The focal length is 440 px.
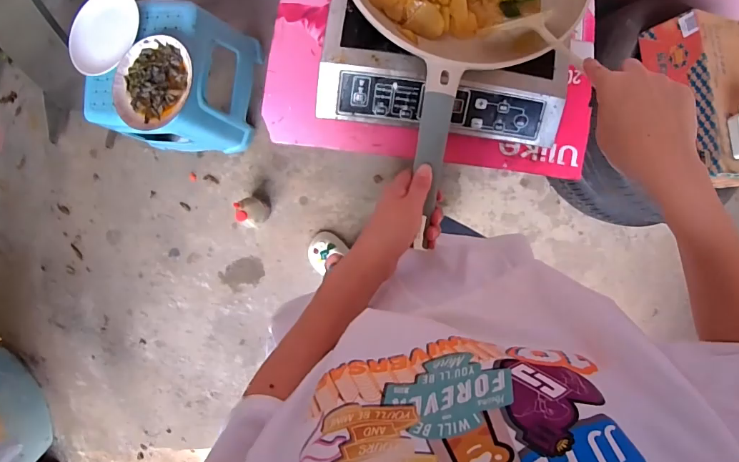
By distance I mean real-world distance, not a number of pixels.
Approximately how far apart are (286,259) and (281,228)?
10.6 cm

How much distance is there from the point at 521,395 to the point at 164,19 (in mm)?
978

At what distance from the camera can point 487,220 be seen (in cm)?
143.2

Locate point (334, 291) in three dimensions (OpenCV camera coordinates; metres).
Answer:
(-0.032, 0.054, 0.397)

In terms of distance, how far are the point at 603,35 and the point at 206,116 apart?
3.320 feet

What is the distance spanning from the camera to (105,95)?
0.846 meters

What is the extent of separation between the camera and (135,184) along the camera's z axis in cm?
139.7

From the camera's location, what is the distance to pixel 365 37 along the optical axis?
55.0cm

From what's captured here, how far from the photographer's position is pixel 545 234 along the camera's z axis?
4.686ft

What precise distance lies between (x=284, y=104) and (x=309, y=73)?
63 millimetres

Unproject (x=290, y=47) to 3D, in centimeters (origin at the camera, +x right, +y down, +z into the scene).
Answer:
(-13.2, -28.2, 64.0)

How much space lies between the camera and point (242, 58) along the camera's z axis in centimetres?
113.7

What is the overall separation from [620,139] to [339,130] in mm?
459

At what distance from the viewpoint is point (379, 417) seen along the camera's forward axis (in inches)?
10.62

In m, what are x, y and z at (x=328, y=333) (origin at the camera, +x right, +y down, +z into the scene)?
(-0.037, 0.089, 0.376)

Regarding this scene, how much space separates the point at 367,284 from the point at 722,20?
3.323ft

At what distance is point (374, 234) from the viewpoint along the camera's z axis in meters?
0.422

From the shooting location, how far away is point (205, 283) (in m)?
1.456
